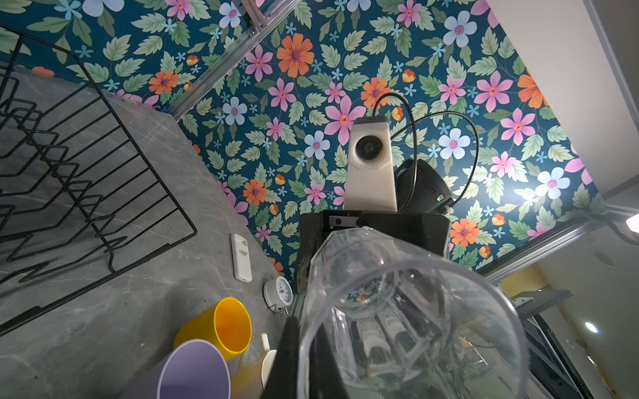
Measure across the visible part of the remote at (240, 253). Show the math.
Real size ≈ 12.8 cm
Edge pixels: (239, 235), (243, 281)
Size in the image = √((243 - 239)² + (281 - 235)²) = 46 px
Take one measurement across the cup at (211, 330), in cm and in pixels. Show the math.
Real size ≈ 7.8 cm
Edge pixels: (200, 313), (230, 359)
Size in the image = √((230 - 200)² + (359 - 313)²) = 55 px
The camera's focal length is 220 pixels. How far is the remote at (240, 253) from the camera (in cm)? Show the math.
Depth = focal length × real size / size in the image = 220 × 12.8 / 46 = 61.2 cm
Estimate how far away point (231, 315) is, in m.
0.384
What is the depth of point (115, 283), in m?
0.334
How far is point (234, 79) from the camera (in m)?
0.751
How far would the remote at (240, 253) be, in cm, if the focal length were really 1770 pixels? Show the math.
Depth = focal length × real size / size in the image = 1770 × 12.8 / 46 = 492.5 cm
